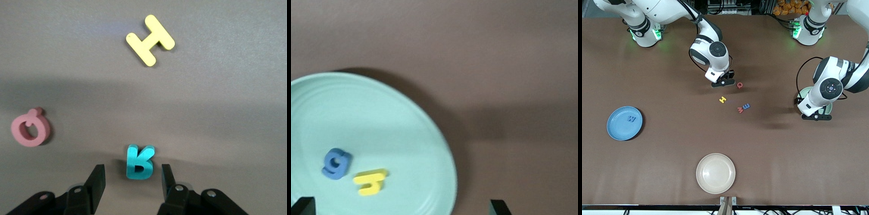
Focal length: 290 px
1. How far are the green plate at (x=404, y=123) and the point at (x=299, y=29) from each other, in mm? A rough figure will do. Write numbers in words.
one hundred twenty-five millimetres
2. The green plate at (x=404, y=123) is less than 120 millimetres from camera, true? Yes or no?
no
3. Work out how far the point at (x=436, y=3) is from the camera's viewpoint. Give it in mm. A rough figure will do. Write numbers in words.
two hundred thirty millimetres
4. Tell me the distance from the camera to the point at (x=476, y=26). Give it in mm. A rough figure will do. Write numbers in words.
two hundred thirty-two millimetres
